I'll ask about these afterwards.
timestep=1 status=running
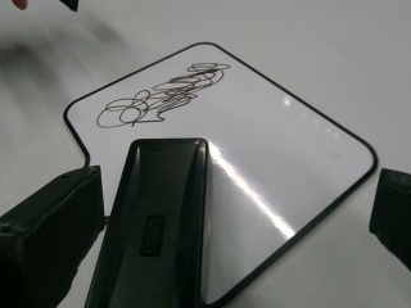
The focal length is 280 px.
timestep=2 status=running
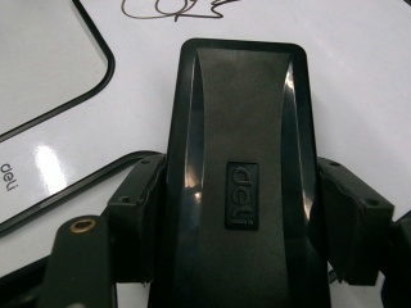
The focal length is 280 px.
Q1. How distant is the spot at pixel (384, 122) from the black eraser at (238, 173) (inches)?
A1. Close to 3.5 inches.

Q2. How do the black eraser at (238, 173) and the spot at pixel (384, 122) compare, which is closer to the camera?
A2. The nearer one is the black eraser at (238, 173).

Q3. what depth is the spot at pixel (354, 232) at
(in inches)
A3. I'd say 2.5 inches.

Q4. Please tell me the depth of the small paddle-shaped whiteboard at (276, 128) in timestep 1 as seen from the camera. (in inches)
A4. Depth: 8.2 inches.

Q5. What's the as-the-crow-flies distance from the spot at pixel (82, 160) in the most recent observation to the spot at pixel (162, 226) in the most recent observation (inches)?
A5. Roughly 2.5 inches in a straight line.

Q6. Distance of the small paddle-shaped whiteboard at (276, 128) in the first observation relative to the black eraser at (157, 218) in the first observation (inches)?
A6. I'd say 4.5 inches.

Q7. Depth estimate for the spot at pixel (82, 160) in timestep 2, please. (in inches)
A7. 4.8 inches or so.

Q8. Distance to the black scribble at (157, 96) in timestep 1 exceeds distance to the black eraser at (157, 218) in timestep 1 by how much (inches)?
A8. Around 4.1 inches, I think.

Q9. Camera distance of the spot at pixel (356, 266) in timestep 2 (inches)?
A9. It's about 2.5 inches away.

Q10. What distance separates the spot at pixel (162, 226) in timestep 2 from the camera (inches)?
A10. Around 3.0 inches.

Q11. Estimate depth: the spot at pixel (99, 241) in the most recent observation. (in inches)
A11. The spot at pixel (99, 241) in the most recent observation sits about 2.2 inches away.

